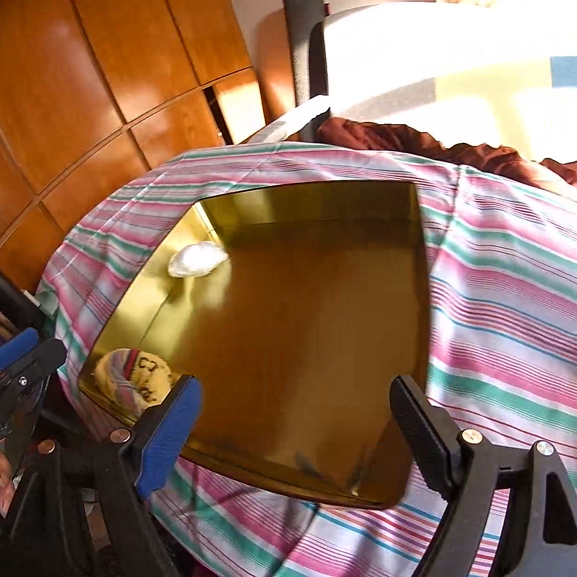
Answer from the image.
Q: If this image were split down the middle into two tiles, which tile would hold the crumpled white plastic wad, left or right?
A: left
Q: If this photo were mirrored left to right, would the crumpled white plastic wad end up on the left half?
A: no
